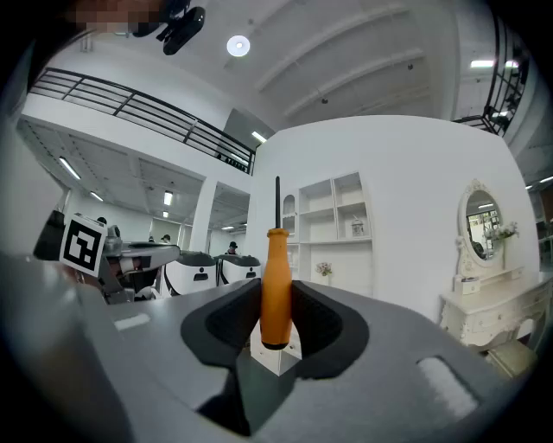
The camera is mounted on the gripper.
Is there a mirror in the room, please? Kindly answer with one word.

Yes

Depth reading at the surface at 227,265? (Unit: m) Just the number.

1.50

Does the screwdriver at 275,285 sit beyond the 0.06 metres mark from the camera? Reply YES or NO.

YES

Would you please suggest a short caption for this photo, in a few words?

Gripper holding an orange-handled screwdriver indoors

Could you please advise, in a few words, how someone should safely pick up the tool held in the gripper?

By its handle, avoiding the tip.

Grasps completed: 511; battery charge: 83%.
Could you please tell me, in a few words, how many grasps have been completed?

511 grasps

